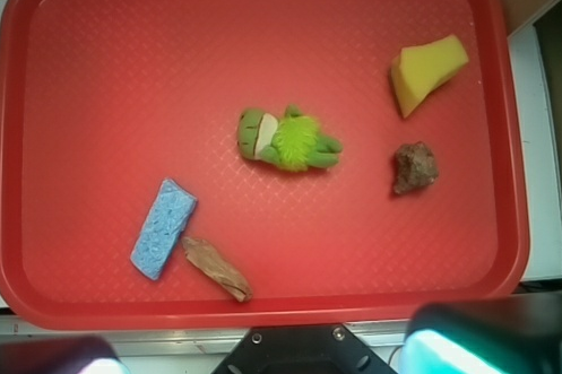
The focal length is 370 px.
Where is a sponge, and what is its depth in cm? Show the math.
Pixel: (428, 72)
Edges: (394, 92), (456, 37)
Apparent size = sqrt((456 - 394)**2 + (92 - 37)**2) = 83 px
Real size ~ 6.2 cm
Depth = focal length * real size / apparent size = 370 * 6.2 / 83 = 27.6 cm
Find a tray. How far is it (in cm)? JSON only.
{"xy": [29, 175], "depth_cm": 27.6}
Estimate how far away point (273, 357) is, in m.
0.254
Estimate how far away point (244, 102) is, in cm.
28.4
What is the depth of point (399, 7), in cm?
29.3
